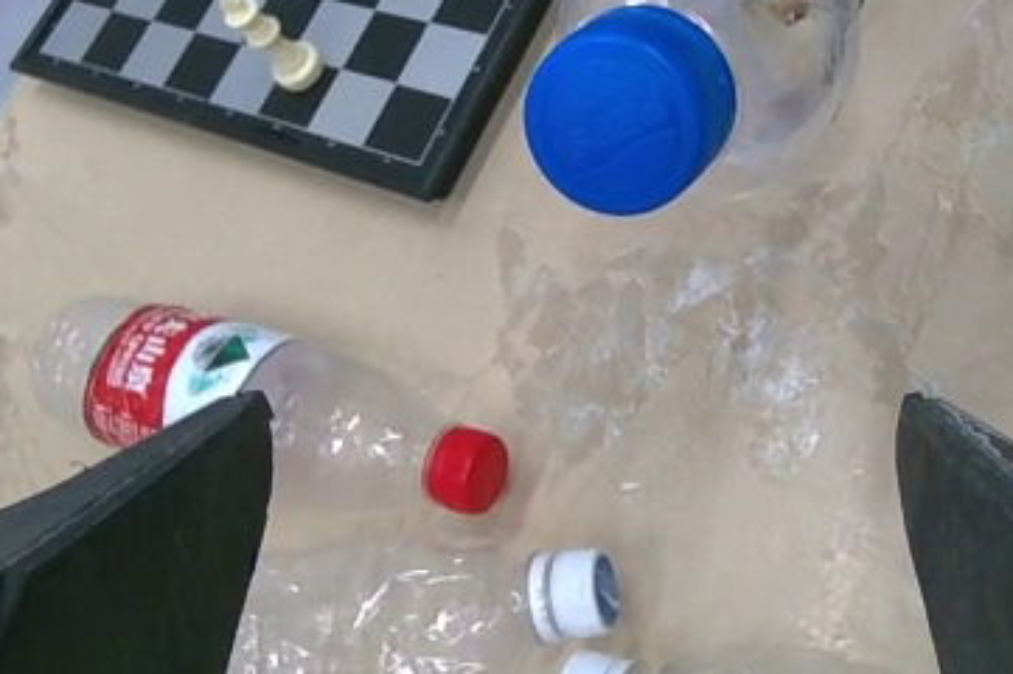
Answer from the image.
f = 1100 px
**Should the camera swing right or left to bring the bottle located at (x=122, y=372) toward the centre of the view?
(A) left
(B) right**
A

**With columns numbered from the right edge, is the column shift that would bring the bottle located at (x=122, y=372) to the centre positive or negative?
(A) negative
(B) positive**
A

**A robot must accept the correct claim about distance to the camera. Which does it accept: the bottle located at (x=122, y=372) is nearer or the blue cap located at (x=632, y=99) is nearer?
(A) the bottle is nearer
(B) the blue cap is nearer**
B

